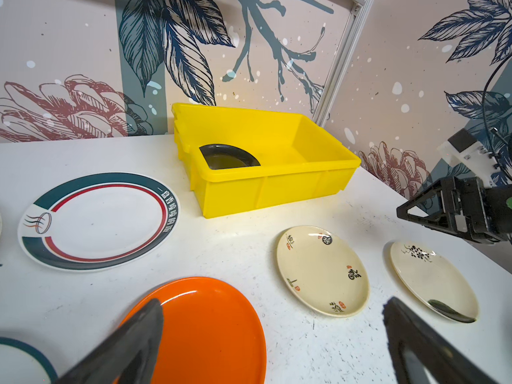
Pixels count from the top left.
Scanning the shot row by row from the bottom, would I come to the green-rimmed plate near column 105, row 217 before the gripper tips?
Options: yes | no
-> no
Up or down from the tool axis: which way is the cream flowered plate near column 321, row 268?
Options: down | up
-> down
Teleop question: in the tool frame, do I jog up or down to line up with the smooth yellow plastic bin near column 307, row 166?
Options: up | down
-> down
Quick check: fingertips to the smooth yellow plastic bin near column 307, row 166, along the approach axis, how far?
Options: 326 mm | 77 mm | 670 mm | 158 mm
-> 326 mm
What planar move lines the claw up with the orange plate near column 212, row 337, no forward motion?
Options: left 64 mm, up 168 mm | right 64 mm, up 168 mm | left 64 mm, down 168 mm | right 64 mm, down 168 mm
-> left 64 mm, down 168 mm
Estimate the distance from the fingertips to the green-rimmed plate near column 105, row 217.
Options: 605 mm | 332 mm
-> 332 mm
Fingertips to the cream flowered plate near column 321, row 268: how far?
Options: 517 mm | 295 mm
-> 295 mm
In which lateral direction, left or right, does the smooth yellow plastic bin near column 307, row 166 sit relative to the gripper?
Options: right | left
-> right
